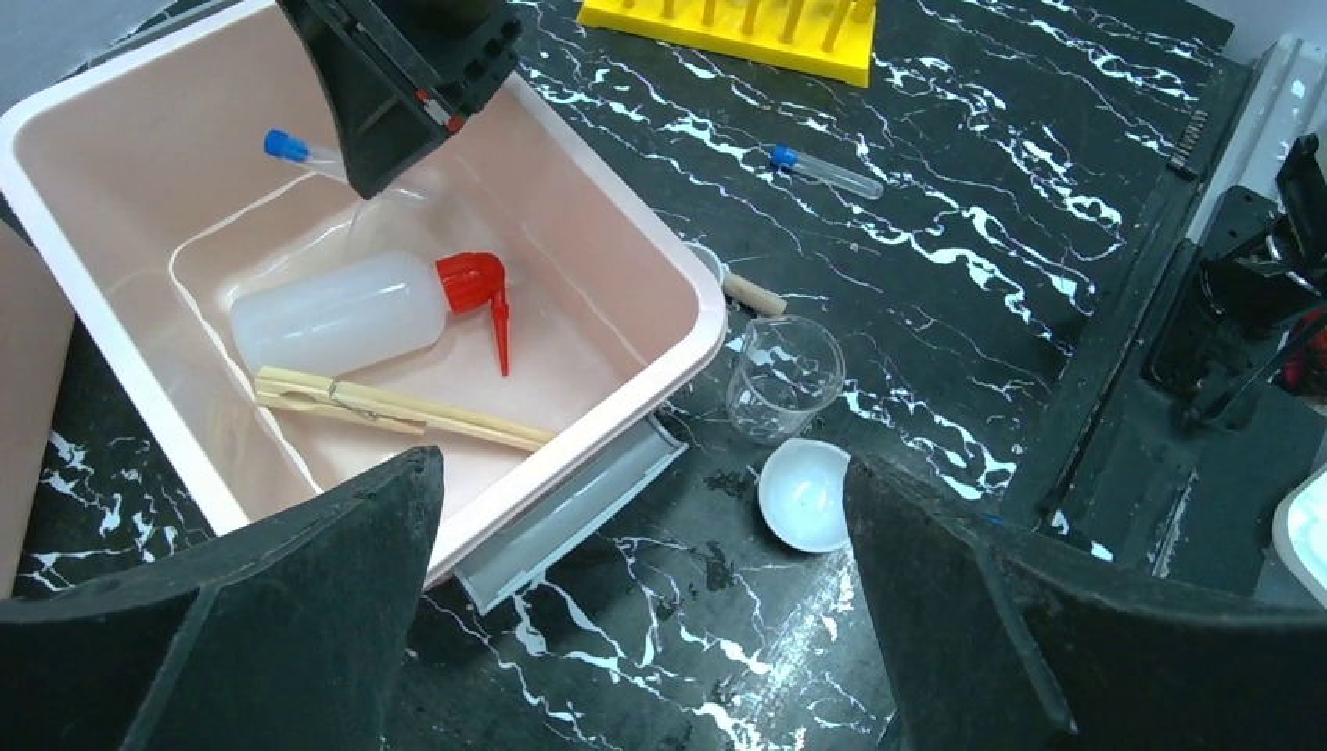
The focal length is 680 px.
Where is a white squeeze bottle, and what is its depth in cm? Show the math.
Pixel: (343, 319)
Edges: (230, 314), (507, 312)
Size in pixels = √((507 - 230)² + (314 - 312)²) = 277 px
Physical size ≈ 14.9 cm
Distance = focal length × physical size / size in pixels = 680 × 14.9 / 277 = 36.6 cm
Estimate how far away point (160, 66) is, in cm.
32.1
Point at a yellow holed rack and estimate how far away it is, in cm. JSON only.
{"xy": [803, 35], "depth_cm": 53.1}
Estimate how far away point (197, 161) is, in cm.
36.5
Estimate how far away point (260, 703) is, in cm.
8.1
